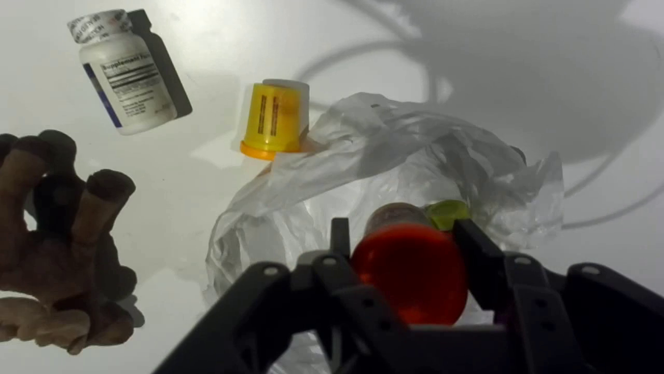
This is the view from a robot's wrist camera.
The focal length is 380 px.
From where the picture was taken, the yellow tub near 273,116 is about 0.290m away.
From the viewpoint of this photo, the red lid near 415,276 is 0.142m away.
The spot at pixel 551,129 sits 0.351m from the camera.
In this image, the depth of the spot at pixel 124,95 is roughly 0.274m.
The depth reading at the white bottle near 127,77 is 0.270m.
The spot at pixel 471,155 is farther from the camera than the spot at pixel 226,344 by 0.222m.
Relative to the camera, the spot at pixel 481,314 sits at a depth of 0.363m.
